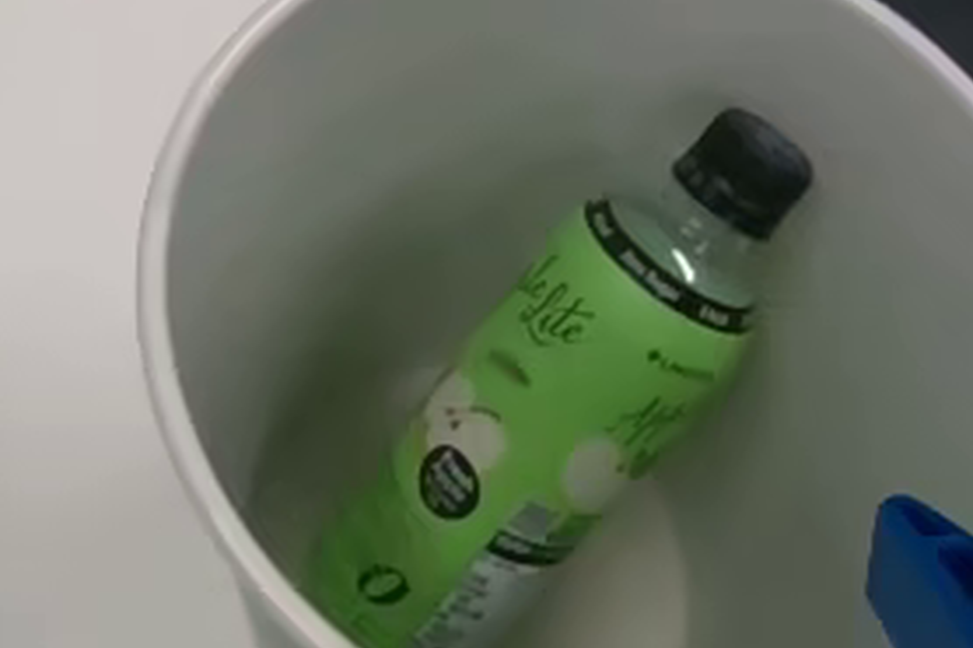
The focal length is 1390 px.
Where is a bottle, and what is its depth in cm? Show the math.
Location: (614, 334)
Edge pixels: (486, 316), (653, 460)
Span in the image = √((653 - 486)² + (460 - 316)²) = 221 px
Actual span ≈ 6.0 cm
Distance from the camera = focal length × actual span / span in the image = 1390 × 6.0 / 221 = 37.7 cm
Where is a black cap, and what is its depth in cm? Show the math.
Location: (743, 169)
Edge pixels: (700, 134), (789, 208)
Span in the image = √((789 - 700)² + (208 - 134)²) = 116 px
Actual span ≈ 3.0 cm
Distance from the camera = focal length × actual span / span in the image = 1390 × 3.0 / 116 = 35.9 cm
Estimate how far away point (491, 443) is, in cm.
38.3
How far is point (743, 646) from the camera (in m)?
0.415
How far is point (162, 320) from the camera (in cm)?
27.4
